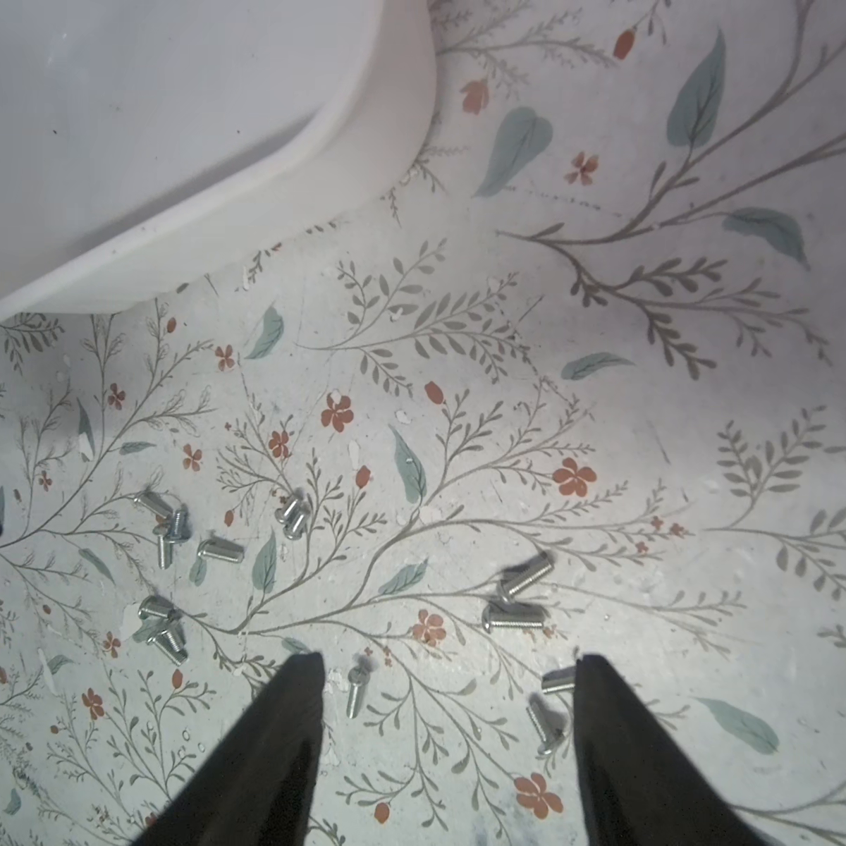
Relative to the camera, the pin-like screw at pixel <523, 615> sits at a depth of 0.184m.
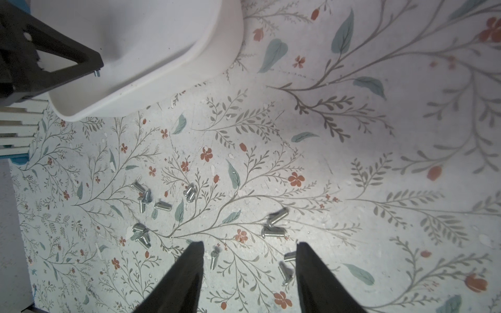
Relative to the camera, the pin-like screw at pixel <214, 253> sits at a depth of 0.210m.
